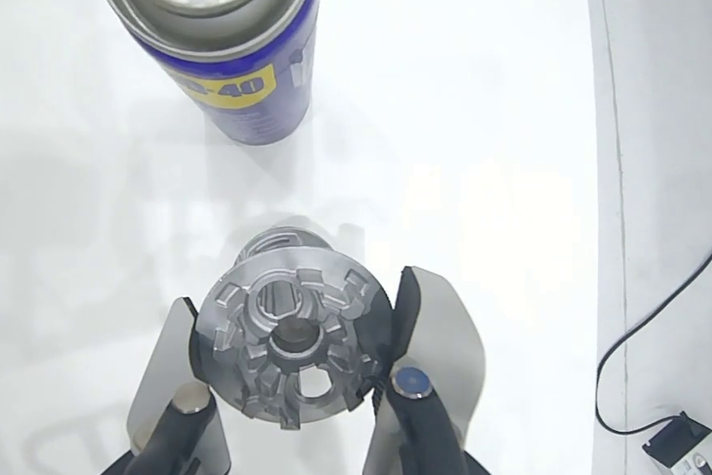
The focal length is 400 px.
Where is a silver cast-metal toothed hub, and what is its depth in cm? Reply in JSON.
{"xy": [293, 330], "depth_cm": 10.3}
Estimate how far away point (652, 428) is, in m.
0.86
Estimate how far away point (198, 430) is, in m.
0.08
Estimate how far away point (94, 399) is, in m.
0.19
